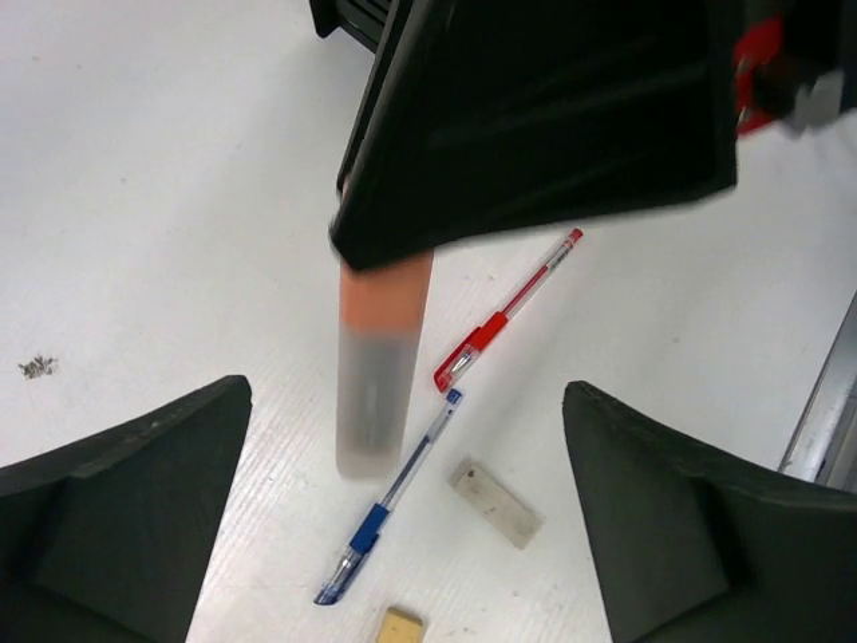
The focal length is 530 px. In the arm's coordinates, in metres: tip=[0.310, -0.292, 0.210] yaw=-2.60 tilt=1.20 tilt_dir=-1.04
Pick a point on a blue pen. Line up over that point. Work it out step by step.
Blue pen: at (367, 535)
Where the gripper would land: (404, 449)
Error right in the picture ≈ -0.021 m
Error up in the picture ≈ -0.050 m
Picture right, in the arm's axes = (cos(yaw), sin(yaw)) = (cos(-2.60), sin(-2.60)) = (-0.857, -0.516)
Picture up, in the arm's axes = (-sin(yaw), cos(yaw)) = (0.516, -0.857)
Move = error right · picture right + error up · picture up = -0.021 · (-0.857, -0.516) + (-0.050) · (0.516, -0.857) = (-0.008, 0.054) m
Target = tip + move = (0.310, -0.292) + (-0.008, 0.054) = (0.302, -0.238) m
Distance to move = √((-0.008)² + 0.054²) = 0.055 m
Lined up before moving (within 0.02 m)? 0.055 ≥ 0.02, so no
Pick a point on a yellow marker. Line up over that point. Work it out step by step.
Yellow marker: at (406, 623)
Where the gripper would land: (404, 449)
Error right in the picture ≈ 0.002 m
Error up in the picture ≈ -0.097 m
Picture right, in the arm's axes = (cos(yaw), sin(yaw)) = (cos(-2.60), sin(-2.60)) = (-0.857, -0.516)
Picture up, in the arm's axes = (-sin(yaw), cos(yaw)) = (0.516, -0.857)
Move = error right · picture right + error up · picture up = 0.002 · (-0.857, -0.516) + (-0.097) · (0.516, -0.857) = (-0.052, 0.082) m
Target = tip + move = (0.310, -0.292) + (-0.052, 0.082) = (0.258, -0.210) m
Distance to move = √((-0.052)² + 0.082²) = 0.097 m
Lined up before moving (within 0.02 m)? 0.097 ≥ 0.02, so no
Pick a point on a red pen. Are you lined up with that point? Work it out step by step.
Red pen: at (474, 344)
Where the gripper would land: (404, 449)
Error right in the picture ≈ 0.044 m
Error up in the picture ≈ 0.066 m
Picture right, in the arm's axes = (cos(yaw), sin(yaw)) = (cos(-2.60), sin(-2.60)) = (-0.857, -0.516)
Picture up, in the arm's axes = (-sin(yaw), cos(yaw)) = (0.516, -0.857)
Move = error right · picture right + error up · picture up = 0.044 · (-0.857, -0.516) + 0.066 · (0.516, -0.857) = (-0.004, -0.079) m
Target = tip + move = (0.310, -0.292) + (-0.004, -0.079) = (0.306, -0.371) m
Distance to move = √((-0.004)² + (-0.079)²) = 0.079 m
Lined up (within 0.02 m)? 0.079 ≥ 0.02, so no
